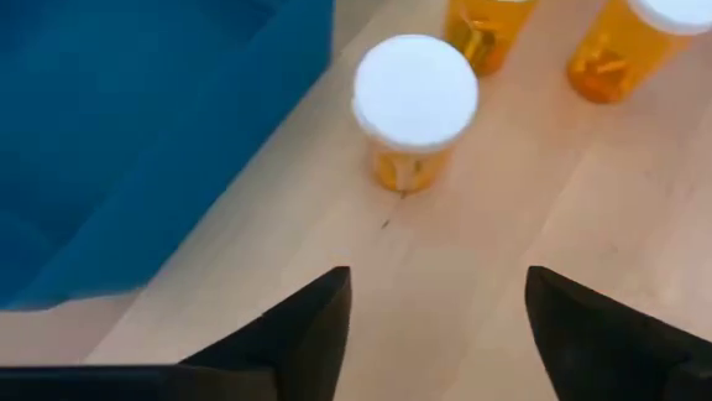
[request] If you're looking at the orange medicine bottle at [647, 25] in the image and want to look at the white cap at [415, 83] next, which way do you shift your gaze, right or left?
A) left B) right
[reply] A) left
[request] Suppose the orange medicine bottle at [647, 25] is moved to where the white cap at [415, 83] now sits. Which way does it go in the image, right or left?
A) left B) right
[reply] A) left
[request] Placing a thin print of this photo face down on a lightbox and looking down through the paper, which side would the blue bin at [155, 79] appear on: right or left?
A) left B) right
[reply] B) right
